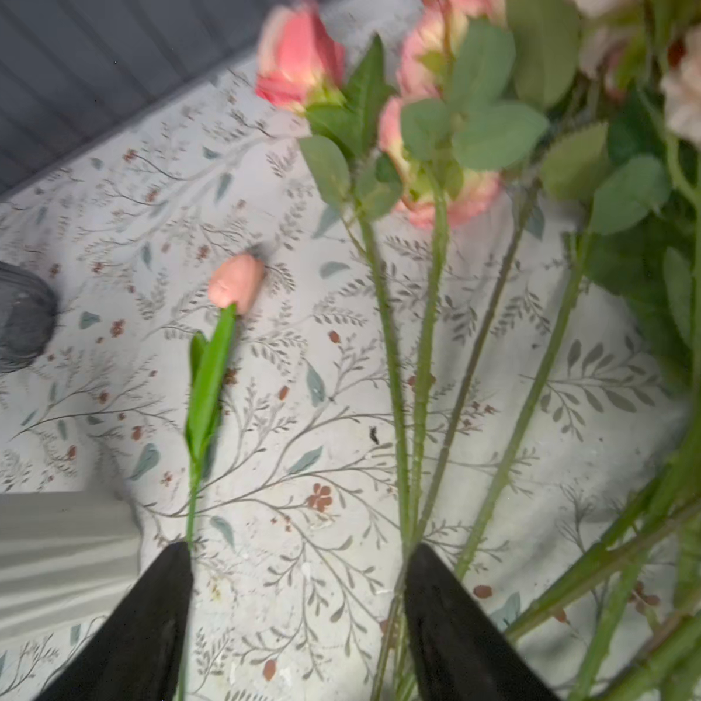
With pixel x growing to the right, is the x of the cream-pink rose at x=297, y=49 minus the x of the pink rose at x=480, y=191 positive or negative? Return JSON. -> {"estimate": "negative"}
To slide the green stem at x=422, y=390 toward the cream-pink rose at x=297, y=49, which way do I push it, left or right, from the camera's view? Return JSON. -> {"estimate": "left"}
